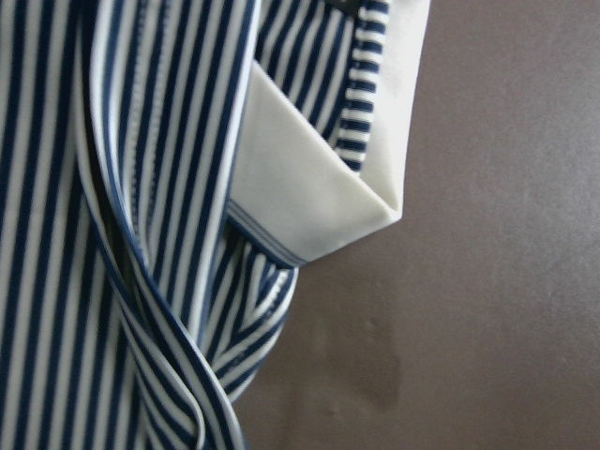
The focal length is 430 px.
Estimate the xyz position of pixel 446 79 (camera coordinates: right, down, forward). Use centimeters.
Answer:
(5.8, -5.7, 17.2)

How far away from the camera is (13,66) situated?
0.119 m

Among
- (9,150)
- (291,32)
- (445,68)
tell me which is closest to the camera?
(9,150)

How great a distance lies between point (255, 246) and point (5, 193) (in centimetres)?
7.3

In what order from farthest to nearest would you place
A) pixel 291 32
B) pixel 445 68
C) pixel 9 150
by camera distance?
pixel 445 68 → pixel 291 32 → pixel 9 150

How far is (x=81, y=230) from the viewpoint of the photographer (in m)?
0.130

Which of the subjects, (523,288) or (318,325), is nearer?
(318,325)

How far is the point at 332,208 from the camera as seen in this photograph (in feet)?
0.470

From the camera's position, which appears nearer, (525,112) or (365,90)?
(365,90)

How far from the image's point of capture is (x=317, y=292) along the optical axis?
6.29 inches

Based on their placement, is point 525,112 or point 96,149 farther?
point 525,112

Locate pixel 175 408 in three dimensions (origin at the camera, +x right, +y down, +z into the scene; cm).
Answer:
(-3.8, 5.7, 13.3)

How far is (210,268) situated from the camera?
0.137 meters

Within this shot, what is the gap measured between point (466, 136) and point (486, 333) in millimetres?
84

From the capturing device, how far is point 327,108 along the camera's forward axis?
0.146 meters

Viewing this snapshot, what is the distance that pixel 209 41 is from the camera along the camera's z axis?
12.9 centimetres

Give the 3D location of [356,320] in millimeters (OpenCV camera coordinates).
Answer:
(21, 37, 165)

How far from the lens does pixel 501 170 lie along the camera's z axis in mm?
183

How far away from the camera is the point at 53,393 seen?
0.428 feet

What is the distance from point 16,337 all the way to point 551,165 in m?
0.213

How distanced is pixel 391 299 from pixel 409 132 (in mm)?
65

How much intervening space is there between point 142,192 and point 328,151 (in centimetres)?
6.0
